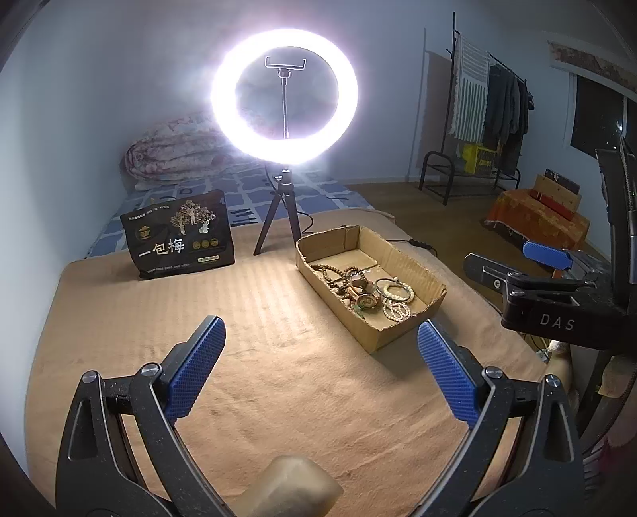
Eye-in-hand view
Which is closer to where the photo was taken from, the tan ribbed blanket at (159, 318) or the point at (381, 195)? the tan ribbed blanket at (159, 318)
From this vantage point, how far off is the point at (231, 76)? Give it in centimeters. around 31.8 centimeters
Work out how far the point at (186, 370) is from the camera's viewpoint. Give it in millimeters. around 71 millimeters
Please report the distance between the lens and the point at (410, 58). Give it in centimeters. around 152.8 centimeters
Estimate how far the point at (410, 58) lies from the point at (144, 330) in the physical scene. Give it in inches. around 95.9 inches
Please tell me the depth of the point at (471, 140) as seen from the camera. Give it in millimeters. around 1717 millimeters
